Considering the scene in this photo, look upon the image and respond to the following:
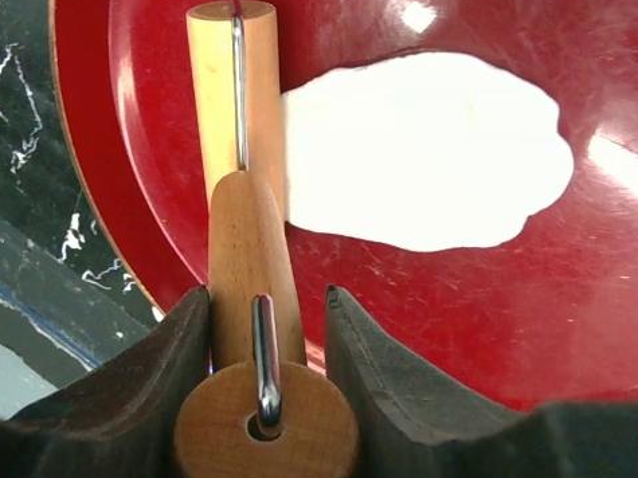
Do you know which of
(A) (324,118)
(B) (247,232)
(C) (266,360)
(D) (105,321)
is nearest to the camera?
(C) (266,360)

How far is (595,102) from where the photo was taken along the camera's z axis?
0.19 meters

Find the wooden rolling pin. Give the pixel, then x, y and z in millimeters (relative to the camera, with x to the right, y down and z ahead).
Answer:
(224,83), at (-31, -51, 190)

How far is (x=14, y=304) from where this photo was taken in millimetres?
377

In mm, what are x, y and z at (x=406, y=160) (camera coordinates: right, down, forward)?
(32, -29, 220)

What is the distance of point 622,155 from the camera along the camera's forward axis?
19.6cm

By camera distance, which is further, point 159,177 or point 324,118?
point 159,177

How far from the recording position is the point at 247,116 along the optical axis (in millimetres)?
196

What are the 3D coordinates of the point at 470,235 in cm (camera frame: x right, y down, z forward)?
(5.8, -0.1, 22.8)

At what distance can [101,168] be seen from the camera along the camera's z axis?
0.26 m

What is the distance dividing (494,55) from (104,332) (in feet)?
0.92

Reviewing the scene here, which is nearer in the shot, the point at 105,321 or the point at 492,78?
the point at 492,78

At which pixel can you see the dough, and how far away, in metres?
[418, 151], 0.216 metres

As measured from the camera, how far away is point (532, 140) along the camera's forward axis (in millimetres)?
201

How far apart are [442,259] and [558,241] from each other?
0.04 metres

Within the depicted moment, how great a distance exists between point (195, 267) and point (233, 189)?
0.12 meters

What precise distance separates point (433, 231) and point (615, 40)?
0.294 feet

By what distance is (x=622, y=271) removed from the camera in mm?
217

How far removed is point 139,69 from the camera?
0.24 metres
